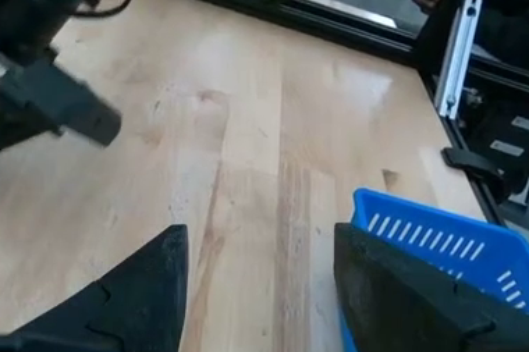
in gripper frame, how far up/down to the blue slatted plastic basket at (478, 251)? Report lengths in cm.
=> Move the gripper 9.0 cm down.
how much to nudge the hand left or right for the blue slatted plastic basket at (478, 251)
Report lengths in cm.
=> About 14.9 cm right, I think.
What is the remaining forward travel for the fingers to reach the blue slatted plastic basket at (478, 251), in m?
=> Roughly 0.142 m ahead of the tips.
